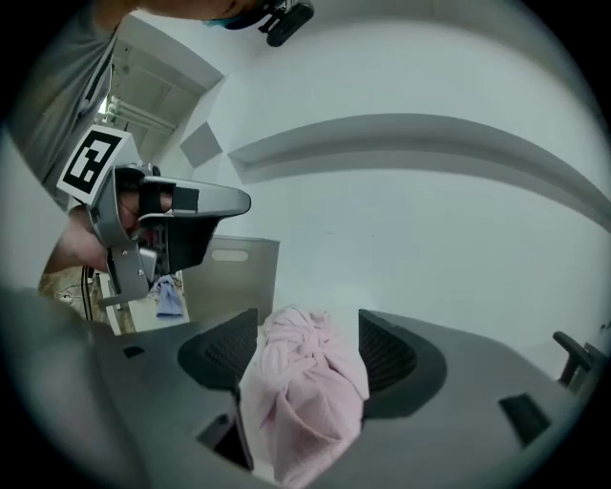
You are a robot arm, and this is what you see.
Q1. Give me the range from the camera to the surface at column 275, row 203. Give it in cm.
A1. 72.5 cm

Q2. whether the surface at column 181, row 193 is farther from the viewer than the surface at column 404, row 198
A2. nope

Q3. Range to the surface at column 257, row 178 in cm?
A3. 78.6 cm

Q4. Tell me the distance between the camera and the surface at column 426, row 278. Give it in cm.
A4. 44.2 cm

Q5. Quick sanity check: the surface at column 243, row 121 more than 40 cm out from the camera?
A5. yep

